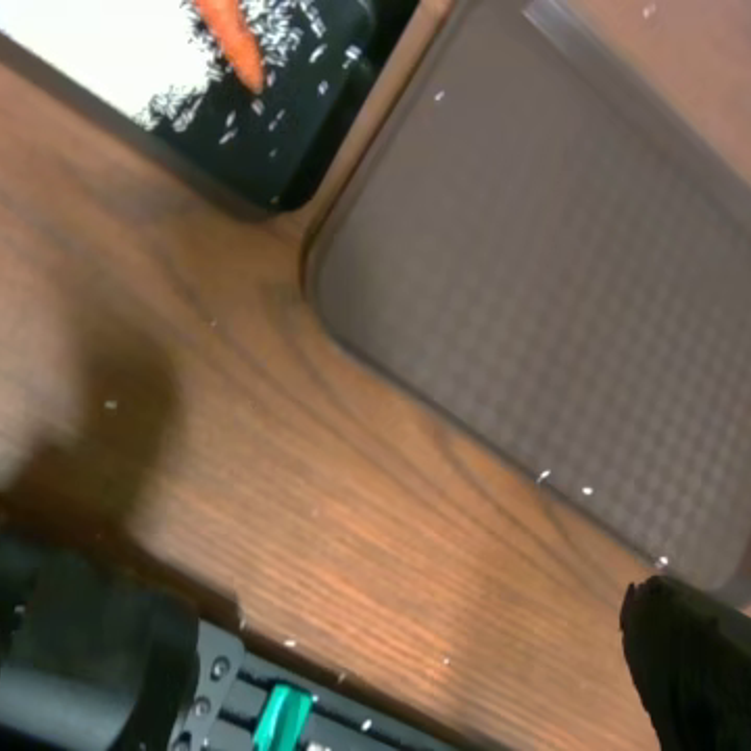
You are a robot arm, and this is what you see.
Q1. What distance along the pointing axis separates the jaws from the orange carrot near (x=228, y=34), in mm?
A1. Approx. 340 mm.

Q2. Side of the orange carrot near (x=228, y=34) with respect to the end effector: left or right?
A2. Hmm, left.

